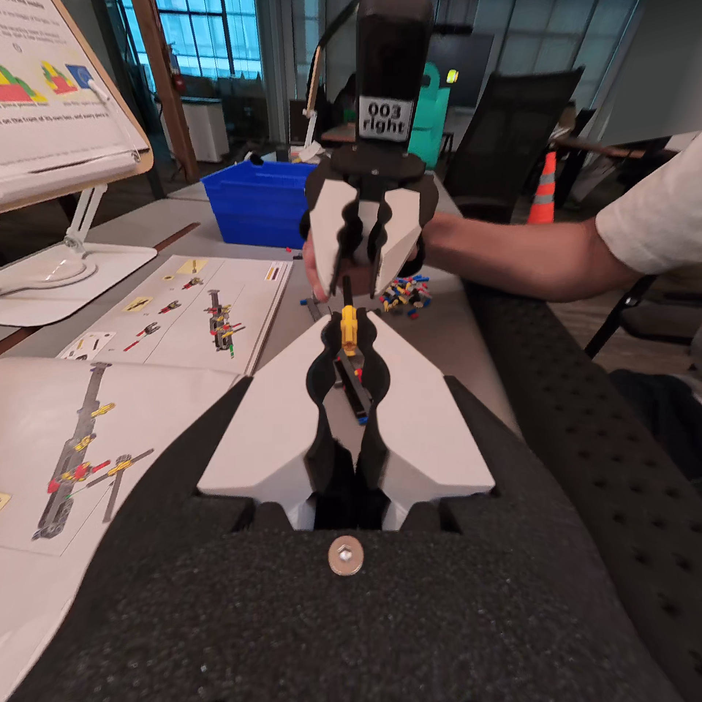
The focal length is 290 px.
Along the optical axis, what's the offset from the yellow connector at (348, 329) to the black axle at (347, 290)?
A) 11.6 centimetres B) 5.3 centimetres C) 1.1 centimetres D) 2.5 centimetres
D) 2.5 centimetres
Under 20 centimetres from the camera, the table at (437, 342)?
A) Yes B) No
B) No
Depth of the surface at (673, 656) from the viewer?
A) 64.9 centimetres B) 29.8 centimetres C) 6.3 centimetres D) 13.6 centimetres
D) 13.6 centimetres
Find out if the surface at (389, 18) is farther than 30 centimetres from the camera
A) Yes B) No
B) No
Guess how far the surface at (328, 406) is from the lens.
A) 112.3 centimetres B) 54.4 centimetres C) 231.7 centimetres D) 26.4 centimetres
D) 26.4 centimetres
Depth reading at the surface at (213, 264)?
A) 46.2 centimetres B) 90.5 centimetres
A) 46.2 centimetres
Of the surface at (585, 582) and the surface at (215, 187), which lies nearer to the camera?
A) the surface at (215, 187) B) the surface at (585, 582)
B) the surface at (585, 582)
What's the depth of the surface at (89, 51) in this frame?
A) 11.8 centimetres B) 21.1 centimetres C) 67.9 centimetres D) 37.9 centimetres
D) 37.9 centimetres
